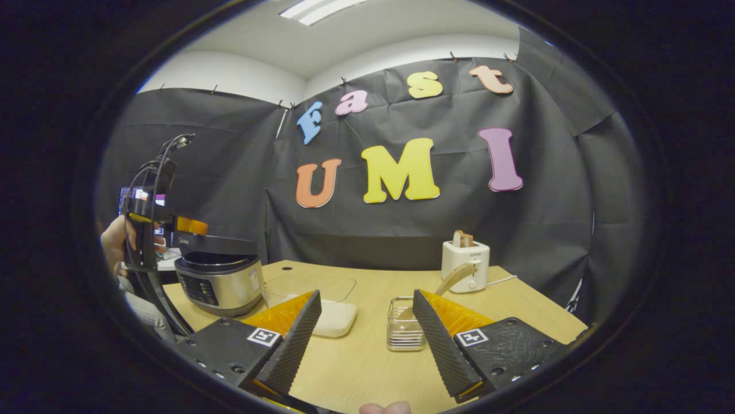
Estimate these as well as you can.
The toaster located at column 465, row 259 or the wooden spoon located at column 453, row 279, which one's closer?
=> The wooden spoon
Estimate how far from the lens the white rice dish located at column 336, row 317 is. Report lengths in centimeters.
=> Approximately 35.7 cm
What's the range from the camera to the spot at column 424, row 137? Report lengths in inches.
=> Approximately 30.2 in
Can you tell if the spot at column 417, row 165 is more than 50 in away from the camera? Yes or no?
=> No
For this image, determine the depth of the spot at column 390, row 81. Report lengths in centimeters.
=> Approximately 86.7 cm
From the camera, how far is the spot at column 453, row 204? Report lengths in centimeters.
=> Approximately 71.2 cm
